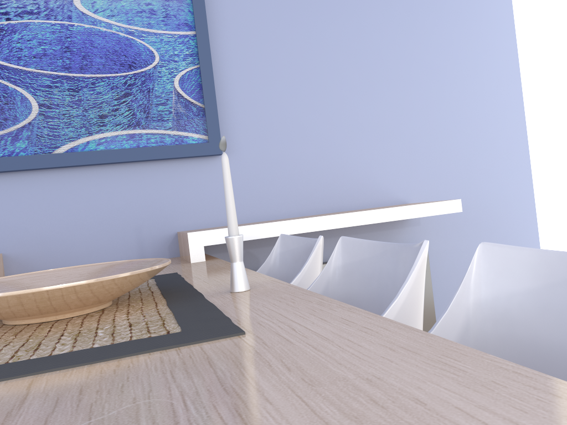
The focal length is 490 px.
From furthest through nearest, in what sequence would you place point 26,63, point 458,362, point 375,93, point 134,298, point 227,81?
point 375,93, point 227,81, point 26,63, point 134,298, point 458,362

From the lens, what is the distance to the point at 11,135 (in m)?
2.13

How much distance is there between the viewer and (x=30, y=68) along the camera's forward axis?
7.10 feet

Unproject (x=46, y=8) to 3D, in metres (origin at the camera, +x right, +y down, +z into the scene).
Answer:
(-1.06, -0.91, 2.19)

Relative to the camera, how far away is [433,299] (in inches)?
111

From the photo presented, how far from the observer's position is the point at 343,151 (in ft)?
8.76

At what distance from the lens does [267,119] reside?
2.55m

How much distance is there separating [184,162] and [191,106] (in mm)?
273

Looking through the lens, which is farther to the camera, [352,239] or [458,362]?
[352,239]

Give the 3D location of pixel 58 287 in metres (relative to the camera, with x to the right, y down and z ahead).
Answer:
(-0.39, 0.13, 0.85)

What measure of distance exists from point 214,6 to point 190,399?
7.79ft

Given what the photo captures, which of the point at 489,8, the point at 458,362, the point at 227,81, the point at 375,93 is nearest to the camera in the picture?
the point at 458,362

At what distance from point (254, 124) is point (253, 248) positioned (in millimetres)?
638

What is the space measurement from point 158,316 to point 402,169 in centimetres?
213

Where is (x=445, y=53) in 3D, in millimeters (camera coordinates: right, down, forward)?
(951, -935, 2883)

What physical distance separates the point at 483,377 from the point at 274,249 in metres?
1.54

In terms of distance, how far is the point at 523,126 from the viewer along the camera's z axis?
304 centimetres

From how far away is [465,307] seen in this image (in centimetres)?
83

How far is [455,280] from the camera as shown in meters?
2.86

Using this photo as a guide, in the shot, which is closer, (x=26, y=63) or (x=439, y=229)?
(x=26, y=63)

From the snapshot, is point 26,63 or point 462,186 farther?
point 462,186

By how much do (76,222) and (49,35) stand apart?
0.84m

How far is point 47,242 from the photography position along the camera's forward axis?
7.31ft
